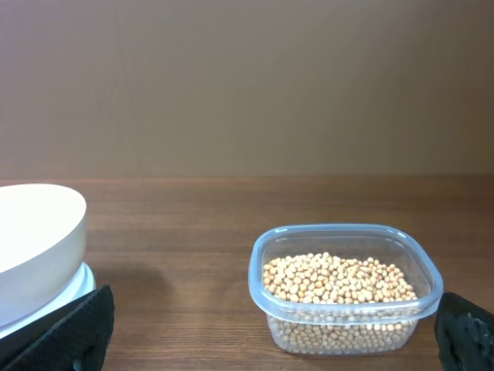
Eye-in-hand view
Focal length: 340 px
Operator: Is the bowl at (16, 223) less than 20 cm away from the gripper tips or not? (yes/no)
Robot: no
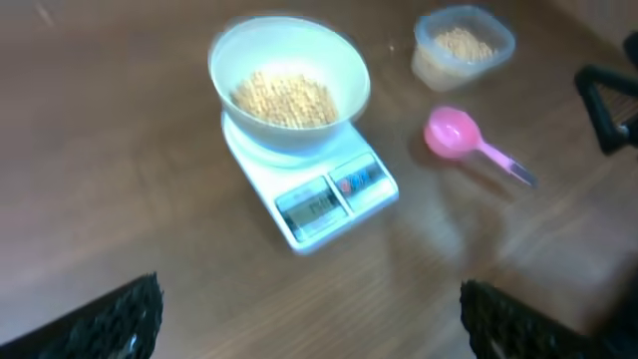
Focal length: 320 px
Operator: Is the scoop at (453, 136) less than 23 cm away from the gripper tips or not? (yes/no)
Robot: no
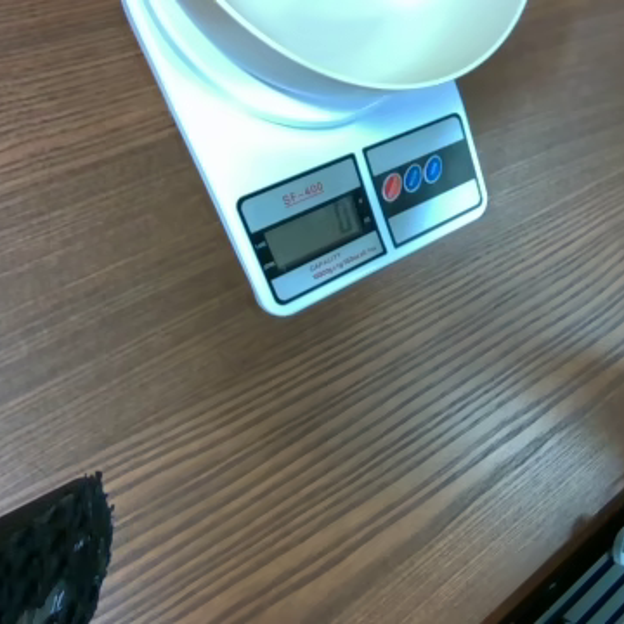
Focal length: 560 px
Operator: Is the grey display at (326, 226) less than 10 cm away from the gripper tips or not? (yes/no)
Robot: no
